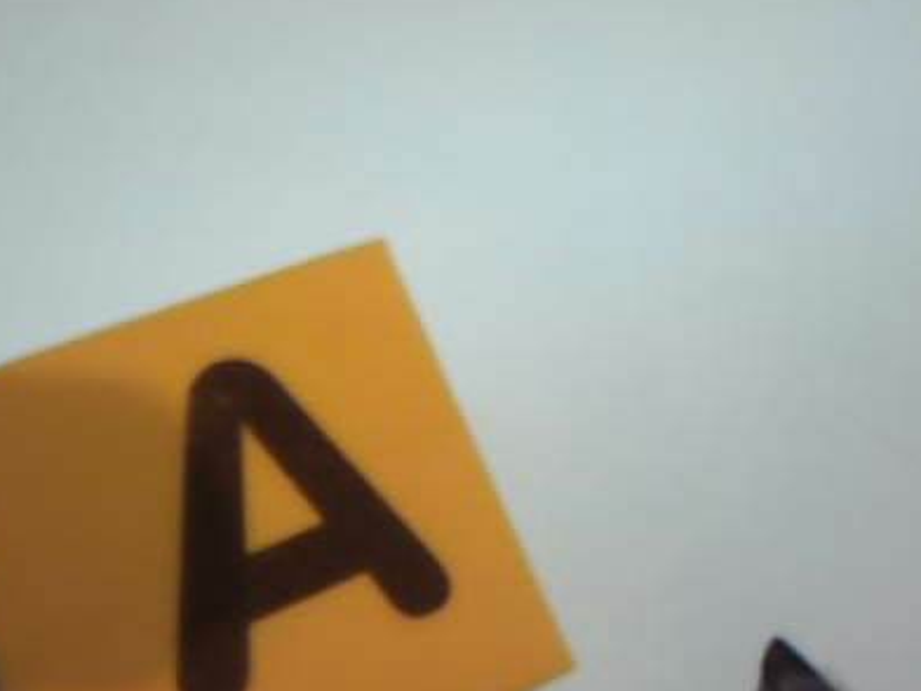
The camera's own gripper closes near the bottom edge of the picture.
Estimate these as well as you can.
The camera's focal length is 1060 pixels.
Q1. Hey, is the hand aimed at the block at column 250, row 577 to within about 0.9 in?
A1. Yep

